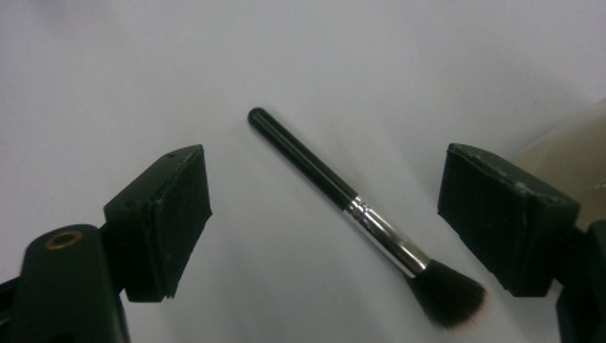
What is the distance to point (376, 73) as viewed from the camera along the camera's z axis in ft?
0.584

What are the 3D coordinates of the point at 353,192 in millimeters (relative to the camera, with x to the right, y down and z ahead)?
(26, 11, 158)

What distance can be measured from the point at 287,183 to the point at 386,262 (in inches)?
2.58

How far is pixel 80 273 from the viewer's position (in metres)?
0.056

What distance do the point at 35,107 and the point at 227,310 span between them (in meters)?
0.180

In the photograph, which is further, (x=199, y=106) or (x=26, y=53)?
(x=26, y=53)

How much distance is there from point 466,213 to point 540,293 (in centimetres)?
2.5

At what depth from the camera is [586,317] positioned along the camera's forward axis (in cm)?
6.1

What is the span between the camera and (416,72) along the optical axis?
0.576ft

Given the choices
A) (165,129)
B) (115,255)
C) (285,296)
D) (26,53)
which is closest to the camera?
(115,255)

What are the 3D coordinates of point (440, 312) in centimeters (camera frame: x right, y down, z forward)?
(6.4, 6.6, 14.4)

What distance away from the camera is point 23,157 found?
193 millimetres

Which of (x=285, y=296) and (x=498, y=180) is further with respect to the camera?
(x=285, y=296)

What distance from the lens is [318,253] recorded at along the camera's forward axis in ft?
0.529

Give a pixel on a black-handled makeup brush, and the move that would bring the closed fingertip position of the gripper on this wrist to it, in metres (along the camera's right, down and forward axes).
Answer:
(343, 193), offset (0.012, 0.005, 0.044)

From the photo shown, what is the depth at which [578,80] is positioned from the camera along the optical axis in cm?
16.4

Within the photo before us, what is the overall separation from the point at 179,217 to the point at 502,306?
15.3 cm

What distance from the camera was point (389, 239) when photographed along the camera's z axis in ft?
0.492
